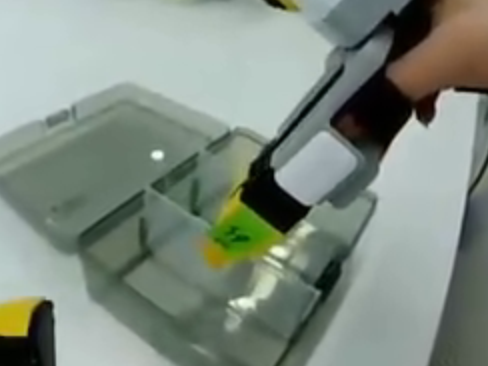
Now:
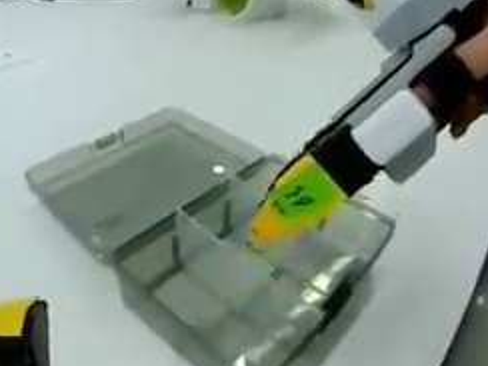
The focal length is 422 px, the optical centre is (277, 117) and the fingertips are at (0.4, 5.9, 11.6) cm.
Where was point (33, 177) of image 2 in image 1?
out of view
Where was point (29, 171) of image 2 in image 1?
out of view
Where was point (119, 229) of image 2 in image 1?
[79, 212]
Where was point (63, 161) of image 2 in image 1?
[11, 140]
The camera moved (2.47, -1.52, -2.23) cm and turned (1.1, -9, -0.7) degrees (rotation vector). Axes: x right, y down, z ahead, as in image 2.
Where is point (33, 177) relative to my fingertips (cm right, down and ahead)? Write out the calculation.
Same point in image 1: out of view, so can't triangulate
Depth by eye ≈ 27.8 cm
Right of the camera ≈ -18.4 cm
Down from the camera ≈ 4.5 cm
From the fingertips = (right, down, depth) − fingertips = (-18.4, 4.5, 27.8) − (0.4, 5.9, 11.6) = (-18.8, -1.4, 16.2) cm
Between the fingers? no
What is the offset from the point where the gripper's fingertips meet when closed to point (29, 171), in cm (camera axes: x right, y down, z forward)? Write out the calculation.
Same point in image 1: out of view, so can't triangulate
Depth by eye ≈ 28.0 cm
Right of the camera ≈ -18.9 cm
Down from the camera ≈ 4.1 cm
From the fingertips = (right, down, depth) − fingertips = (-18.9, 4.1, 28.0) − (0.4, 5.9, 11.6) = (-19.3, -1.8, 16.4) cm
Between the fingers? no
